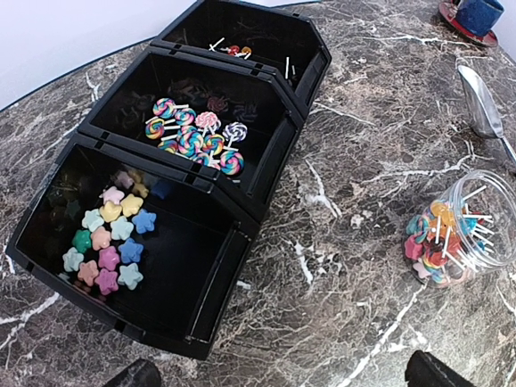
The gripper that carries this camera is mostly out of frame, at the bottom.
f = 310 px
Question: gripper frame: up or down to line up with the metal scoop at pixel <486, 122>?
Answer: Up.

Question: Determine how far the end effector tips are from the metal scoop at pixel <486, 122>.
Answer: 0.408m.

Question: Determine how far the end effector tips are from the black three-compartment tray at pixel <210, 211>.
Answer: 0.169m.

